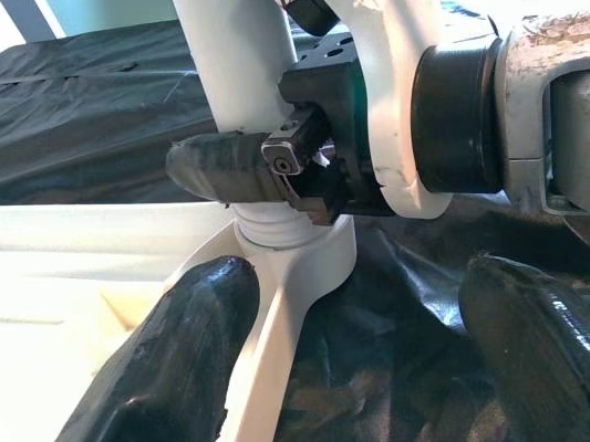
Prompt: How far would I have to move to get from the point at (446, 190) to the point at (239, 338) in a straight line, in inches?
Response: 2.7 in

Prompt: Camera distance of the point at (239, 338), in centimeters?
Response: 9.4 cm

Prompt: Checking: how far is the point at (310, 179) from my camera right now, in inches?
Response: 5.4 in

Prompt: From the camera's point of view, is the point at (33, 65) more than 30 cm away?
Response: yep

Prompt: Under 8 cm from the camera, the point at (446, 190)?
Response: nope

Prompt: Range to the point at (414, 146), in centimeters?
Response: 11.8 cm

